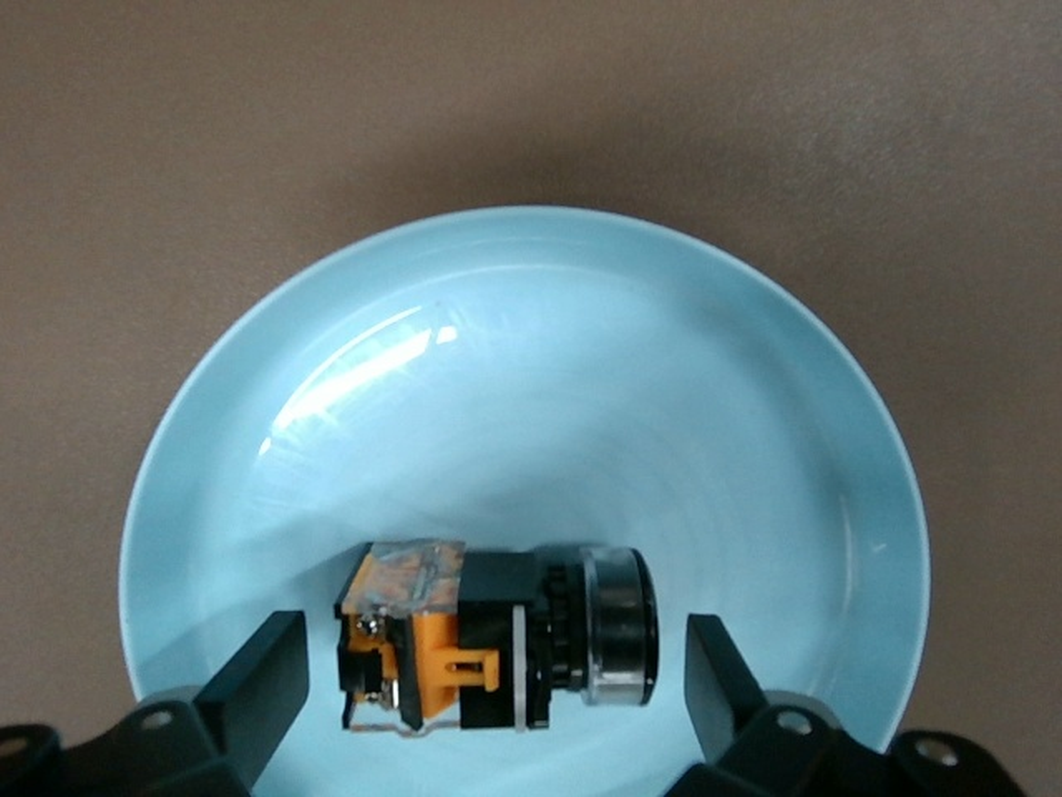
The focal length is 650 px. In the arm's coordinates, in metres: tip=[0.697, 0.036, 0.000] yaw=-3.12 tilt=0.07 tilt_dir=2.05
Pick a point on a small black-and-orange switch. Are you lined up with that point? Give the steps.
Small black-and-orange switch: at (498, 640)
Spot straight below the gripper: (495, 648)
Offset right in the image ~ 0.002 m
Offset up in the image ~ 0.020 m
Image right, in the arm's axes = (cos(yaw), sin(yaw)) = (cos(-3.12), sin(-3.12)) = (-1.000, -0.022)
Image up, in the arm's axes = (-sin(yaw), cos(yaw)) = (0.022, -1.000)
Move = offset right * image right + offset up * image up = 0.002 * (-1.000, -0.022) + 0.020 * (0.022, -1.000) = (-0.002, -0.020) m
Target = tip + move = (0.697, 0.036) + (-0.002, -0.020) = (0.695, 0.016) m
Length of the move = sqrt((-0.002)**2 + (-0.020)**2) = 0.02010 m
Lined up (within 0.02 m)? 0.02010 >= 0.02, so no
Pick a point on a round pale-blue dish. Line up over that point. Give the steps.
Round pale-blue dish: at (548, 316)
Spot straight below the gripper: (495, 648)
Offset right in the image ~ 0.014 m
Offset up in the image ~ 0.084 m
Image right, in the arm's axes = (cos(yaw), sin(yaw)) = (cos(-3.12), sin(-3.12)) = (-1.000, -0.022)
Image up, in the arm's axes = (-sin(yaw), cos(yaw)) = (0.022, -1.000)
Move = offset right * image right + offset up * image up = 0.014 * (-1.000, -0.022) + 0.084 * (0.022, -1.000) = (-0.012, -0.084) m
Target = tip + move = (0.697, 0.036) + (-0.012, -0.084) = (0.685, -0.048) m
Length of the move = sqrt((-0.012)**2 + (-0.084)**2) = 0.085 m
Lined up already (within 0.02 m)? 0.085 >= 0.02, so no
